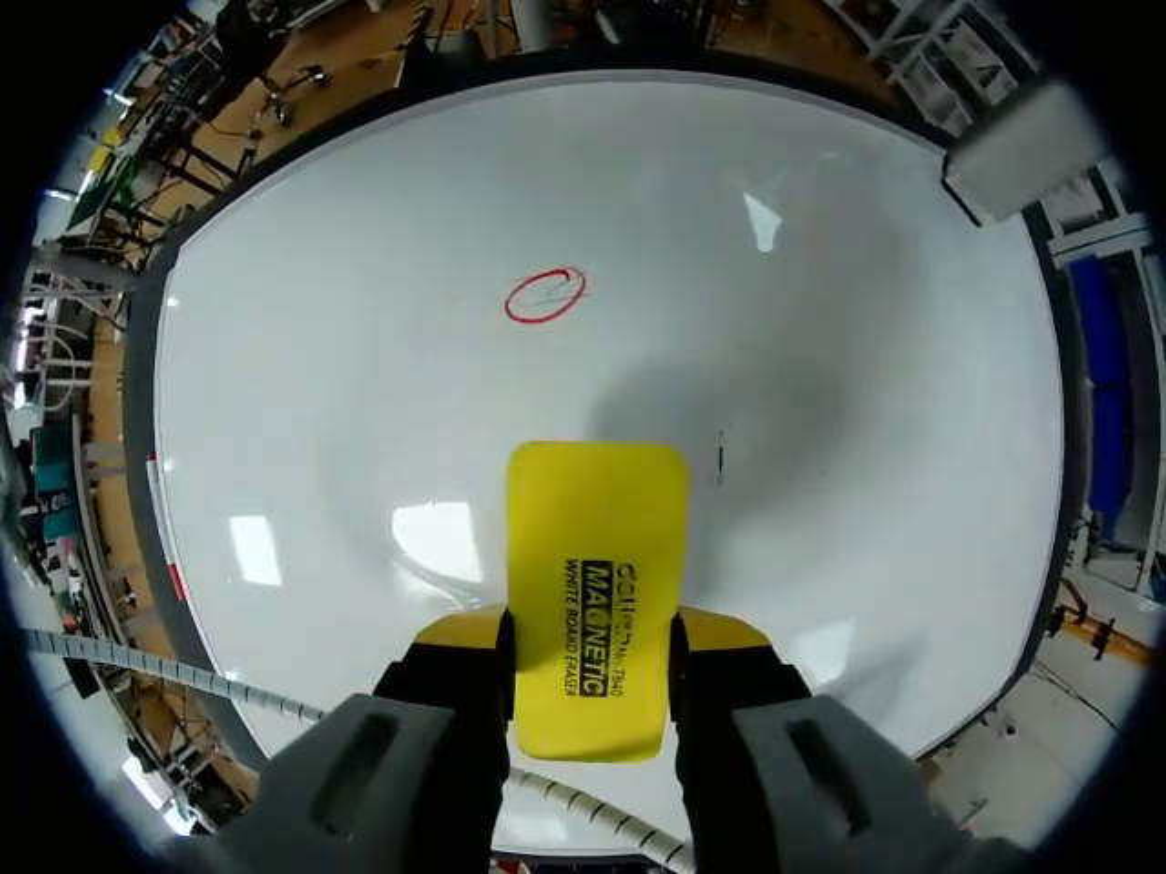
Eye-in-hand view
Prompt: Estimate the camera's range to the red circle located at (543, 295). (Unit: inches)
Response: 6.4 in

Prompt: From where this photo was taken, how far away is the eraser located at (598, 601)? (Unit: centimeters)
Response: 9.0 cm

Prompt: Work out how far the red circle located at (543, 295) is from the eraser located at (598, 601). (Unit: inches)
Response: 5.1 in

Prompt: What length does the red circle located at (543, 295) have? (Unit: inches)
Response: 1.5 in

